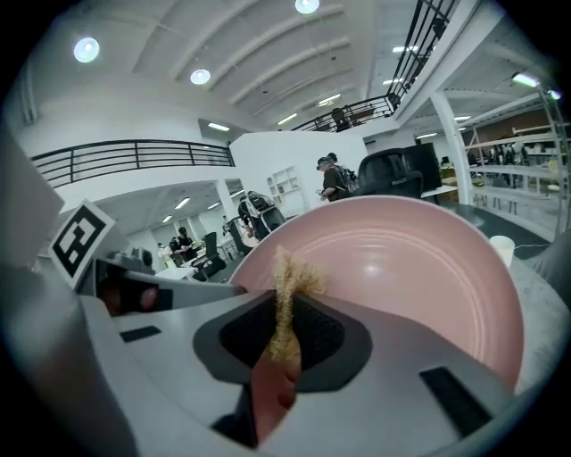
Behind the spot at (335, 305), at a greater camera distance, sits the spot at (192, 113), by 286 cm.
Weighing the spot at (235, 180) against the spot at (212, 211) for camera distance, the nearer is the spot at (235, 180).
The spot at (206, 261) lies at a distance from the spot at (235, 180) of about 313 cm.
Along the camera's viewing axis, the spot at (206, 261) is 184 cm out.
The distance from the camera to the spot at (162, 239) comes out to 462 cm.
Relative to the camera, the spot at (227, 137) sits at a depth of 442 cm.
